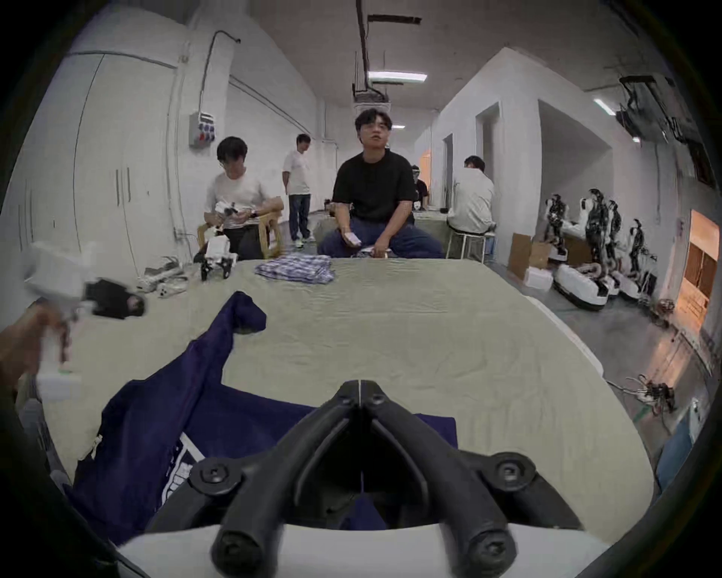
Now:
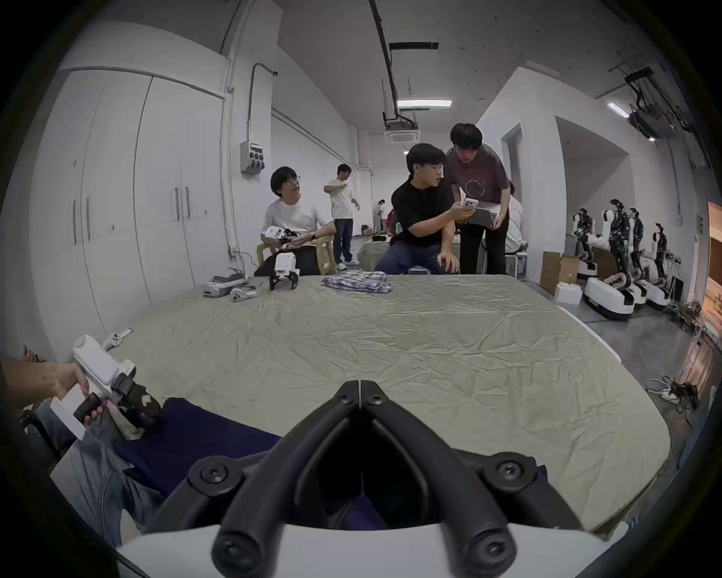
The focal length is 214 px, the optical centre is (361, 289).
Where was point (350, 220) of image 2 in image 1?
[307, 195]
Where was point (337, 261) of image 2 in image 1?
[294, 238]
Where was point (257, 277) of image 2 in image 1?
[194, 263]
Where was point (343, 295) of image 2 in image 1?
[276, 287]
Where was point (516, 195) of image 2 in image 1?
[488, 174]
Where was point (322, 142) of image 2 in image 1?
[285, 113]
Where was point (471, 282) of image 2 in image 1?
[429, 268]
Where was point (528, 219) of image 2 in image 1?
[499, 199]
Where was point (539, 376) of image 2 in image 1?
[515, 422]
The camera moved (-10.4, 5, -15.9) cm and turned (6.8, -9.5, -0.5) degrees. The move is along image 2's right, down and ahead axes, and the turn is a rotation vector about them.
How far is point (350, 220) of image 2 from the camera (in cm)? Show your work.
Match in image 1: (307, 195)
Lens distortion: too large to triangulate
Depth by eye ≈ 332.2 cm
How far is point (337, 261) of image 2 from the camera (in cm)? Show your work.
Match in image 1: (294, 238)
Lens distortion: small
Corrected for the turn = (294, 238) rotated by (-6.8, 9.5, 0.5) degrees = (333, 265)
Disparity in x = 333 - 337 = -4 px, too small to triangulate
Depth by eye ≈ 347.3 cm
